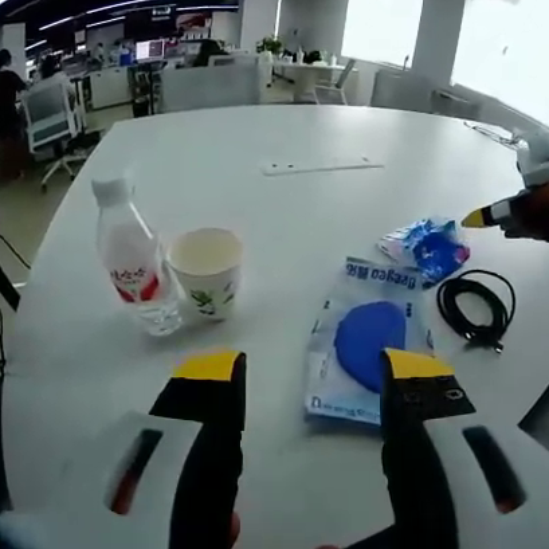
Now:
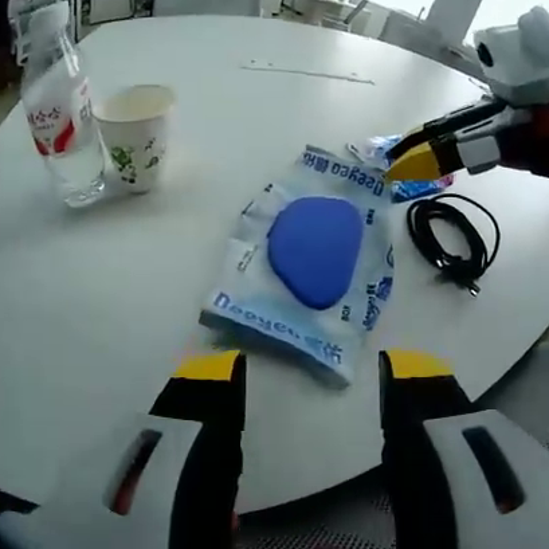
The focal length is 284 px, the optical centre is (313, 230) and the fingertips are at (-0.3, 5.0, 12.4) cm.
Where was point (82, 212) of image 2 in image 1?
[165, 341]
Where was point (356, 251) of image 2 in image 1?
[403, 342]
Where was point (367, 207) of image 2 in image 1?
[405, 301]
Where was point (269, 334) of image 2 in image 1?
[354, 419]
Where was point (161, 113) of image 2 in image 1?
[236, 262]
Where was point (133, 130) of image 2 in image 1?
[214, 279]
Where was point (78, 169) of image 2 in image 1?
[157, 305]
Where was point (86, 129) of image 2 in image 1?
[166, 277]
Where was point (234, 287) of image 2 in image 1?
[322, 390]
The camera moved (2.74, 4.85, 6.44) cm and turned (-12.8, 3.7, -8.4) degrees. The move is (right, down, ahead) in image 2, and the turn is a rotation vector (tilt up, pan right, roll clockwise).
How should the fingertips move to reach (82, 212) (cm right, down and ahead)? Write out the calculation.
Match in image 1: (165, 341)
Lens distortion: too large to triangulate
Depth: about 18.8 cm
Right of the camera: about -20.3 cm
Down from the camera: about -1.5 cm
Offset = (right, down, depth) - fingertips = (-20.3, -1.5, 18.8) - (-0.3, 5.0, 12.4) = (-20.0, -6.5, 6.4) cm
Between the fingers? no
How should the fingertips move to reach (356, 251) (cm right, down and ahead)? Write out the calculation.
Match in image 1: (403, 342)
Lens distortion: too large to triangulate
Depth: about 23.4 cm
Right of the camera = (x - centre x) * depth / focal length = (356 - 313) * 23.4 / 284 = 3.5 cm
Down from the camera = (y - centre y) * depth / focal length = (251 - 230) * 23.4 / 284 = 1.7 cm
Offset = (right, down, depth) - fingertips = (3.5, 1.7, 23.4) - (-0.3, 5.0, 12.4) = (3.8, -3.3, 11.0) cm
Between the fingers? no
